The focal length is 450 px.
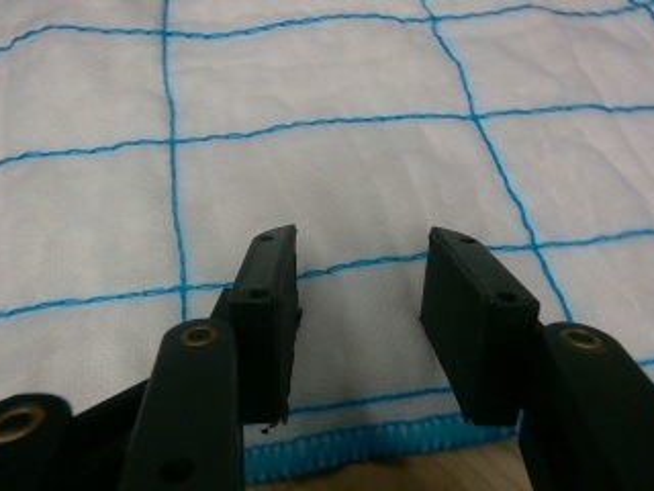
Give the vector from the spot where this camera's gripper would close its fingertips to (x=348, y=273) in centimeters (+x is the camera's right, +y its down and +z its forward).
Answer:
(0.0, 0.3, 3.5)

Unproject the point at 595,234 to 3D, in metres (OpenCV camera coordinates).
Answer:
(0.096, -0.004, 0.159)

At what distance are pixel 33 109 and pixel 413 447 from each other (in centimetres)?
18.3

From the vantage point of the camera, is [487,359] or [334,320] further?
[334,320]

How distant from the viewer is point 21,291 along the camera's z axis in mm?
139

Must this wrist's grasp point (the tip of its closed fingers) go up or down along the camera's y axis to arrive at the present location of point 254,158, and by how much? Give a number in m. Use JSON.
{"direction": "up", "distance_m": 0.039}

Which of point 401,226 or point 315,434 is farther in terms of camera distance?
point 401,226

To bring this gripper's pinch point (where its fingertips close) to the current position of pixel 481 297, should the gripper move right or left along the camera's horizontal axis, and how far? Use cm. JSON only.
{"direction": "right", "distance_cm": 2.0}

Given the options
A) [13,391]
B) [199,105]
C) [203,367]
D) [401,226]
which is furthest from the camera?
[199,105]

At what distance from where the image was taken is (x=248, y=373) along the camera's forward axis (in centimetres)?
7.6

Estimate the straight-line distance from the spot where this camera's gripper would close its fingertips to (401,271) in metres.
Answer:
0.040

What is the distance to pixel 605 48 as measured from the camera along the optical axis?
7.93 inches

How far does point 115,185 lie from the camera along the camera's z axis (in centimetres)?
15.7

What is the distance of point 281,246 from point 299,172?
0.076 meters

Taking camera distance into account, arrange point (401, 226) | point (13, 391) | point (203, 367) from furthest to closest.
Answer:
point (401, 226)
point (13, 391)
point (203, 367)

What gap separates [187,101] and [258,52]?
4.0cm

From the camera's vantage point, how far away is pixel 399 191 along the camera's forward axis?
0.163 metres

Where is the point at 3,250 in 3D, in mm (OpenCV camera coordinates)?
(-108, 2, 145)

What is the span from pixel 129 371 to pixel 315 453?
0.189ft

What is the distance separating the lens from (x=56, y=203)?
0.501 feet

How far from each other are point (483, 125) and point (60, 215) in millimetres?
162

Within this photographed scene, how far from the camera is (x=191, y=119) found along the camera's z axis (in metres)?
0.173

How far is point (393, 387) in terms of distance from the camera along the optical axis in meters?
0.133

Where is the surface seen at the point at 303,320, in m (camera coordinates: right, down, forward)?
(-0.007, 0.023, 0.140)

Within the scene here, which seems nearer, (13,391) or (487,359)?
(487,359)

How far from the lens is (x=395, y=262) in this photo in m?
0.150

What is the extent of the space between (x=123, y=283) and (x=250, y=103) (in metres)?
0.087
